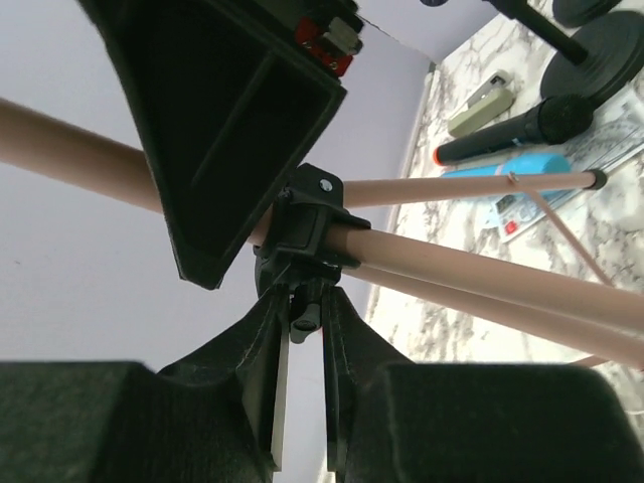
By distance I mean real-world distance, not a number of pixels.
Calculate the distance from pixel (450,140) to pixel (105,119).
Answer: Approx. 51.4 centimeters
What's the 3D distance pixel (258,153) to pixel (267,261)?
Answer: Approx. 4.2 centimeters
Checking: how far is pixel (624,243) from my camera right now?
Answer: Approx. 32.6 centimeters
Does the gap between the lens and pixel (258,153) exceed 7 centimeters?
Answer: Yes
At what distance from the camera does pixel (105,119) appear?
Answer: Approx. 54.0 centimeters
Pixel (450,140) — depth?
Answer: Approx. 63.3 centimeters
